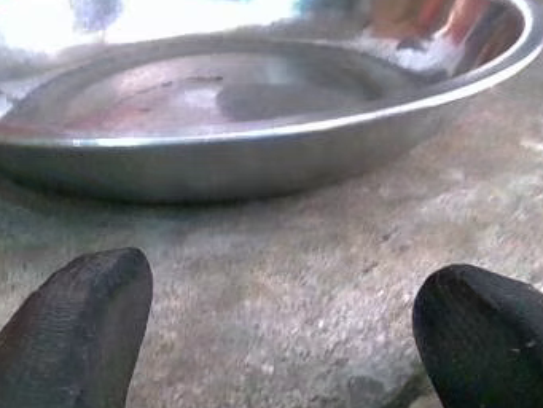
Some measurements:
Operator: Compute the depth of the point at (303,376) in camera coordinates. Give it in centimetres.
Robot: Close to 10.6 cm.
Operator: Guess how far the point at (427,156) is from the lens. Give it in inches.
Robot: The depth is 6.8 in.
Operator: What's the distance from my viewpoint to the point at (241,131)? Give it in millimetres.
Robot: Approximately 125 mm.
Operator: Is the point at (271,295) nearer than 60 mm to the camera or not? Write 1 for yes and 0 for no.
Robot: 0
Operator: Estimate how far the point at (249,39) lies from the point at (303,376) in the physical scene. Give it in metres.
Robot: About 0.180 m apart.
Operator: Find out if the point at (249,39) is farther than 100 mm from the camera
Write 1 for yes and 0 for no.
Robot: 1
